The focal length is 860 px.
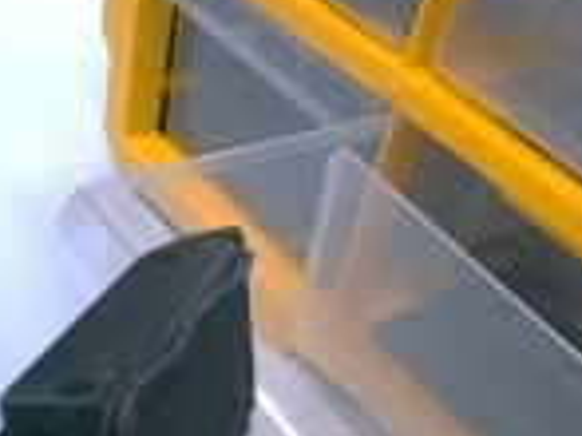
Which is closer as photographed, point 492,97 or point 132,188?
point 132,188

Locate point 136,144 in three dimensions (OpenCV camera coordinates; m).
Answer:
(-0.059, -0.029, 0.364)

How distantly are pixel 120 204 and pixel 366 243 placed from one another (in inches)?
2.86

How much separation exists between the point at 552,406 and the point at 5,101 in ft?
0.985

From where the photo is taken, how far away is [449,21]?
232 millimetres

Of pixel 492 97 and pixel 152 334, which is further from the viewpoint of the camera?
pixel 492 97

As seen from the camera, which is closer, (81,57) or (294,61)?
(294,61)

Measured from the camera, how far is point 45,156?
38.6 cm

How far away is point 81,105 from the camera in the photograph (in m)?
0.424

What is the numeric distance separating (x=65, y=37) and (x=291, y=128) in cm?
21.9

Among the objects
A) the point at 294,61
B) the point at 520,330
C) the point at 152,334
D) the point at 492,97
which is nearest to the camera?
the point at 152,334

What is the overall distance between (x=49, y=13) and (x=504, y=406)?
1.188ft

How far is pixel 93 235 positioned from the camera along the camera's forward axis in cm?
19.5

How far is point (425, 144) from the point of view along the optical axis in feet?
0.809

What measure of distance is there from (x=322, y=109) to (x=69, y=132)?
172 millimetres

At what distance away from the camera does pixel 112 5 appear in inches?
13.64

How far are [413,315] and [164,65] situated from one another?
0.553ft

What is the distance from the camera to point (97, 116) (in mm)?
421

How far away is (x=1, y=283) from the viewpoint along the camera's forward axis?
32.2cm

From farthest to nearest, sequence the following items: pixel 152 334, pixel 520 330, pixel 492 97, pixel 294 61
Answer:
pixel 294 61
pixel 492 97
pixel 520 330
pixel 152 334

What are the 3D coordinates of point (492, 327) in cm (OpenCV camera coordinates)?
(5.1, 2.7, 21.1)

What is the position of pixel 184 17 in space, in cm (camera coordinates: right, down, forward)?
(-3.8, -7.4, 33.3)

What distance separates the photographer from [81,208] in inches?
7.76
